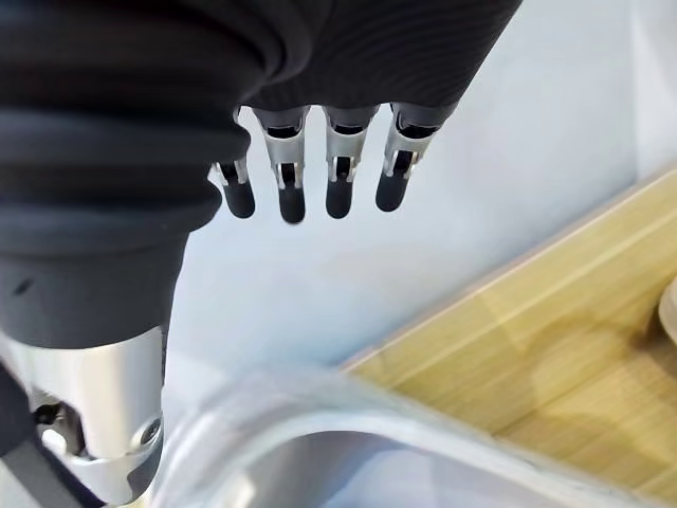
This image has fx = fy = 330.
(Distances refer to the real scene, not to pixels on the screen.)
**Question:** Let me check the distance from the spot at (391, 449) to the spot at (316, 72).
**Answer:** 17.6 centimetres.

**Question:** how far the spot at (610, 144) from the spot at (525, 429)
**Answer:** 16.8 centimetres.

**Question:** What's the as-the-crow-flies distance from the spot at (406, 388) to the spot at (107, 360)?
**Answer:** 14.4 centimetres.

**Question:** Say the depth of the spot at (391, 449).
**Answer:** 17.5 centimetres.

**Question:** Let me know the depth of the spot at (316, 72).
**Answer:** 6.6 centimetres.

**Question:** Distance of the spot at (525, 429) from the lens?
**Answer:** 16.9 centimetres.

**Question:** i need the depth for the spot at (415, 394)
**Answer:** 17.2 centimetres.

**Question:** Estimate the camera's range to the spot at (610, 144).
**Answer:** 19.3 centimetres.

